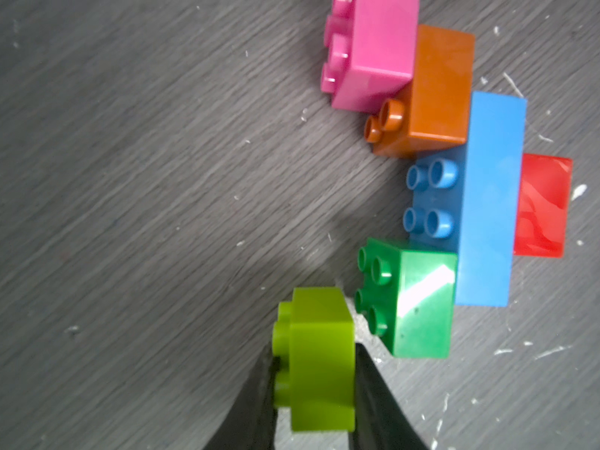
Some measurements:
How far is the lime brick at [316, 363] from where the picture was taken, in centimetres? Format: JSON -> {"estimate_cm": 7.5}
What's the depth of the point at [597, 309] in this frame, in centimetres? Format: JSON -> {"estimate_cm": 11.7}
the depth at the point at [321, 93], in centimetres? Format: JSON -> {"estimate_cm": 9.8}
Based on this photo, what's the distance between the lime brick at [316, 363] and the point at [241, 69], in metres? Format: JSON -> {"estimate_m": 0.100}
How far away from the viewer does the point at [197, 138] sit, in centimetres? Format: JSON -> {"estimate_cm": 9.6}
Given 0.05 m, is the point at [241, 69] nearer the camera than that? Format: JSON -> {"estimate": false}
